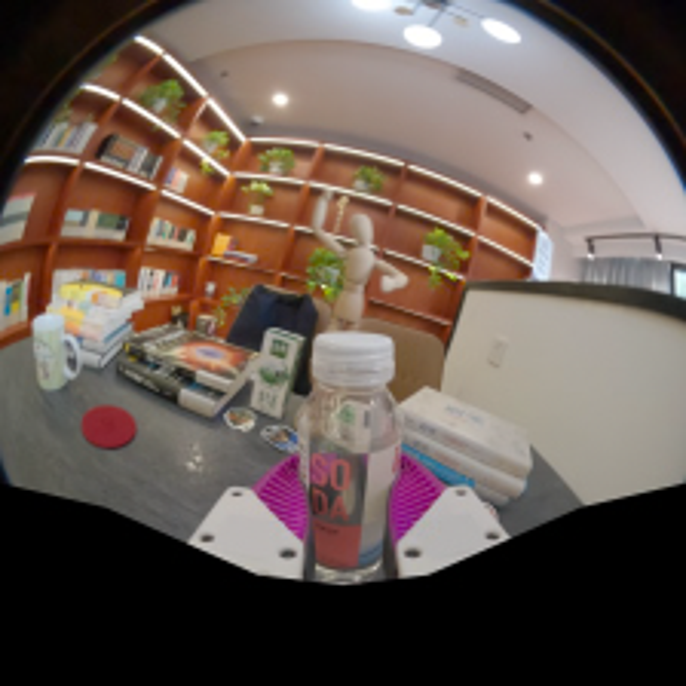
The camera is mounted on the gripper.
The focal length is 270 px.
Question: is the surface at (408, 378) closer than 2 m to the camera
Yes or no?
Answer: yes

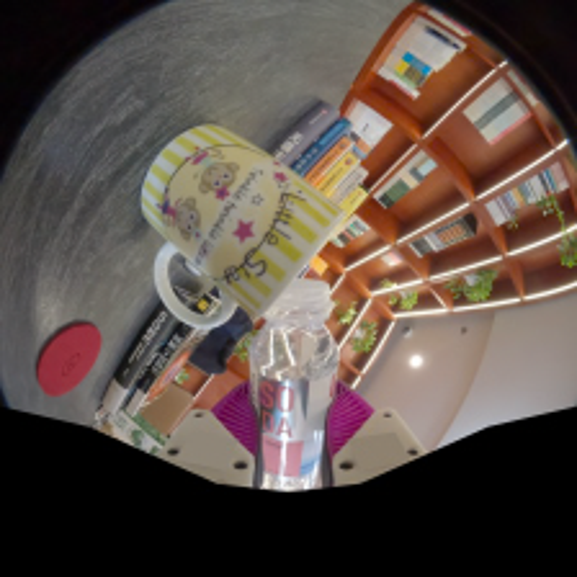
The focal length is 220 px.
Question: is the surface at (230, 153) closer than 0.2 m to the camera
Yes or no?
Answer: yes

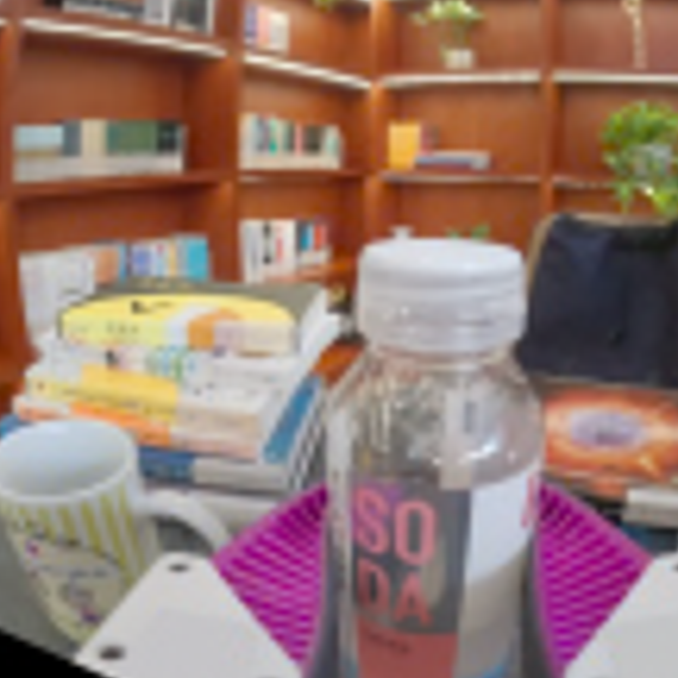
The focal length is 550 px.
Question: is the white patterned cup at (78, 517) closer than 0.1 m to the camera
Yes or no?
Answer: no

